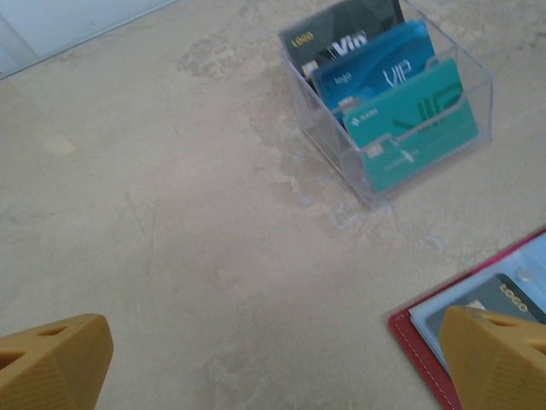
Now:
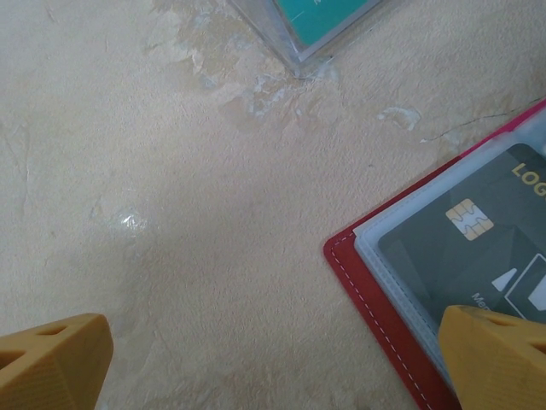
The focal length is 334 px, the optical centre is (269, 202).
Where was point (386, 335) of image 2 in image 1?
[435, 381]
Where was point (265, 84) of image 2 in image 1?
[344, 209]
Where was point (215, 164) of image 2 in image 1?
[309, 256]
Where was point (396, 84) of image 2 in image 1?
[430, 223]
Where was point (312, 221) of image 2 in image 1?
[379, 302]
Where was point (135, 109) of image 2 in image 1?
[247, 209]
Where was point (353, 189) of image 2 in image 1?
[405, 284]
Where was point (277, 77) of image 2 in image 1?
[352, 205]
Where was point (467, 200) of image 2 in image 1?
[477, 300]
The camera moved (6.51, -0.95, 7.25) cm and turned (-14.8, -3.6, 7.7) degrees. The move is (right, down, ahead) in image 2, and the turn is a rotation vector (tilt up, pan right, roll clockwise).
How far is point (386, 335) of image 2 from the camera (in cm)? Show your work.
Match in image 1: (435, 381)
Lens distortion: small
Corrected for the turn = (435, 381) rotated by (14.8, 3.6, -7.7) degrees = (462, 263)
Parallax in x = 462 - 386 = 76 px
Pixels from centre = 462 - 269 = 193 px
Depth = (focal length * move right - pixels from centre * move ahead) / parallax = (334 * 6.51 - 193 * 7.25) / 76 = (2174.34 - 1399.25) / 76 = 775.09 / 76 = 10.2 cm
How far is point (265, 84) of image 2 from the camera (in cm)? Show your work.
Match in image 1: (344, 209)
Lens distortion: small
Corrected for the turn = (344, 209) rotated by (14.8, 3.6, -7.7) degrees = (364, 109)
Parallax in x = 364 - 265 = 99 px
Pixels from centre = 364 - 269 = 95 px
Depth = (focal length * move right - pixels from centre * move ahead) / parallax = (334 * 6.51 - 95 * 7.25) / 99 = (2174.34 - 688.75) / 99 = 1485.59 / 99 = 15.0 cm
